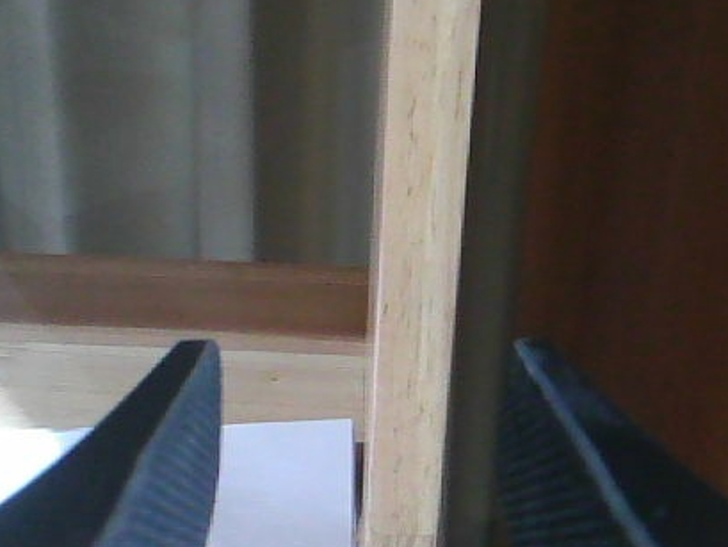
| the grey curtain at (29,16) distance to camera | 55.8 cm. |
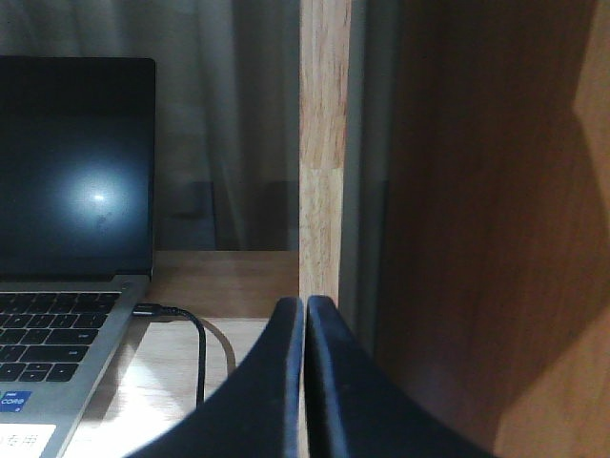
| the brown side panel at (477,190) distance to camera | 42.1 cm. |
